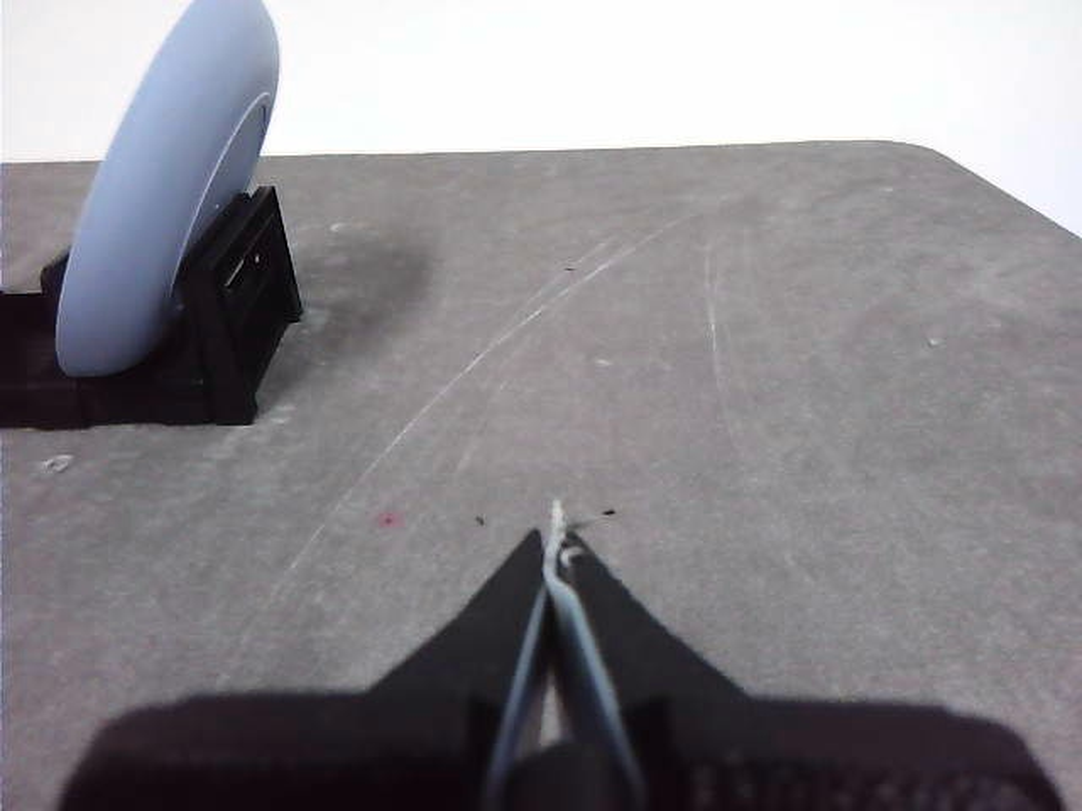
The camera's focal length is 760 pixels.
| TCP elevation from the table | 11.5 cm. |
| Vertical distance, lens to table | 21.2 cm. |
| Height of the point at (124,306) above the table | 7.3 cm. |
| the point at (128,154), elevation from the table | 13.3 cm. |
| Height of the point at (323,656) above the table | 0.0 cm. |
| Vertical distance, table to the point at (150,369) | 2.6 cm. |
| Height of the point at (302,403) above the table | 0.0 cm. |
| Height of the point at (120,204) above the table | 11.7 cm. |
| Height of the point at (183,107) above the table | 14.4 cm. |
